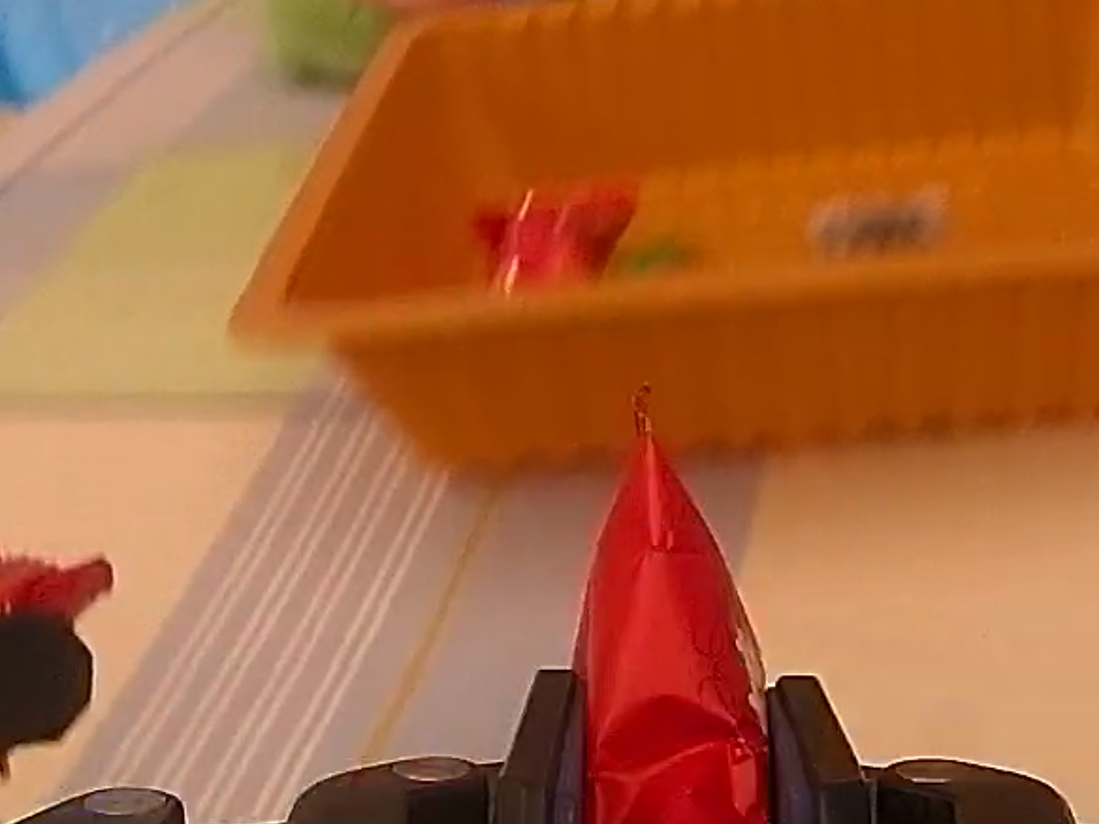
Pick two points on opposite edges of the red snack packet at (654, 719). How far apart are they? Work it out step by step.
True span ~ 1.6 cm
Edge pixels: (585, 721), (760, 716)
Apparent span = sqrt((760 - 585)**2 + (721 - 716)**2) = 175 px
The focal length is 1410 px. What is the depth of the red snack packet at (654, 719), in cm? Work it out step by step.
Depth = focal length * true span / apparent span = 1410 * 1.6 / 175 = 12.9 cm
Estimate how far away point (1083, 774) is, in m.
0.274
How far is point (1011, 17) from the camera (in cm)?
47.2
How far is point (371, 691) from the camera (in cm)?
32.5
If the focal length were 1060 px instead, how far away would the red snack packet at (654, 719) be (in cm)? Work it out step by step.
Depth = focal length * true span / apparent span = 1060 * 1.6 / 175 = 9.7 cm
